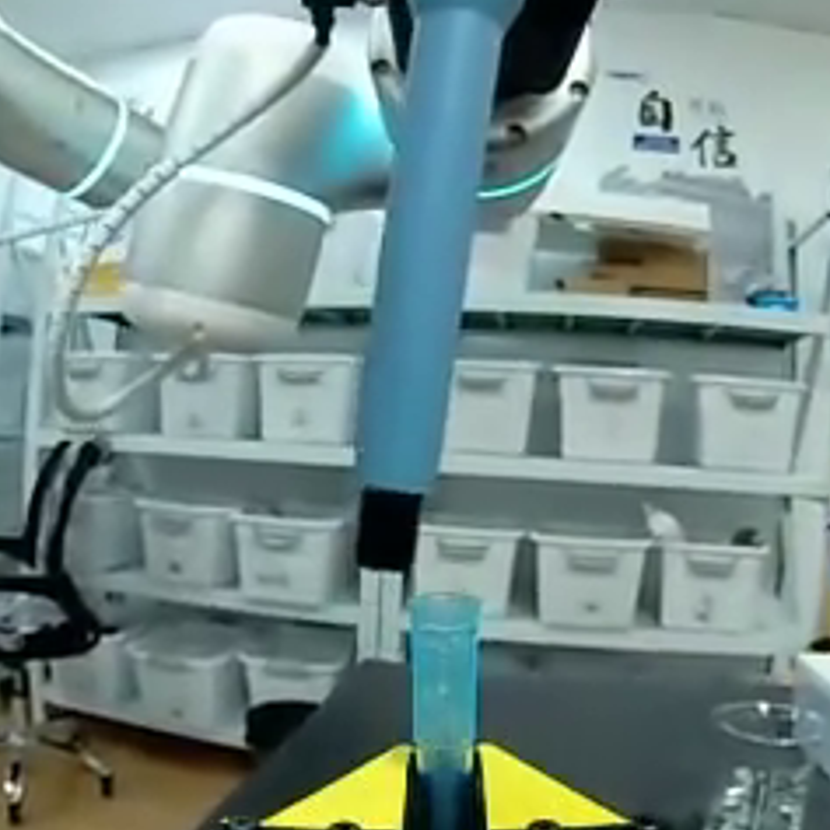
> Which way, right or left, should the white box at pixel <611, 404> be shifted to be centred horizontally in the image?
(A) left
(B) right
(A) left
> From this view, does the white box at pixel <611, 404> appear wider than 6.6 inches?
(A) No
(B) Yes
(B) Yes
